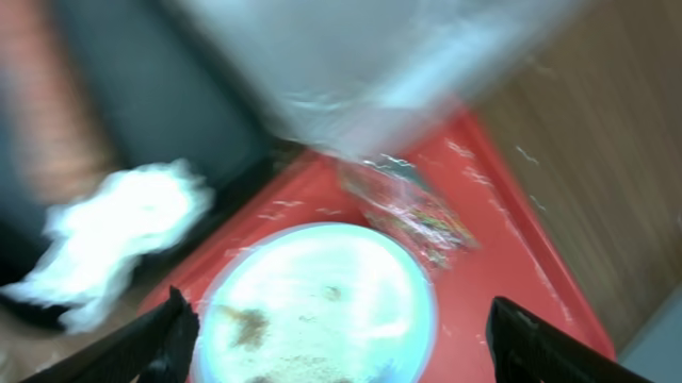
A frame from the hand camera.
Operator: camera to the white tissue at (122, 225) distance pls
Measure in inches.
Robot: 8.4
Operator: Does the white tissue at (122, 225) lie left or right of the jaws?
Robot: left
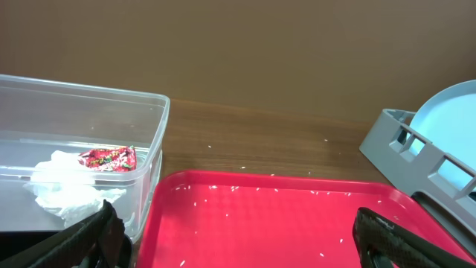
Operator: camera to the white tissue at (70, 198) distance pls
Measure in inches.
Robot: 9.0
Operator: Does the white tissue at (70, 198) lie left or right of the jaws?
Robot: left
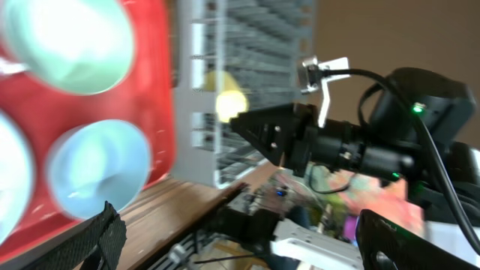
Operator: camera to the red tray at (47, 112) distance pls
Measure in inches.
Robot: 10.3
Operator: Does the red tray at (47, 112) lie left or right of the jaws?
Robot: left
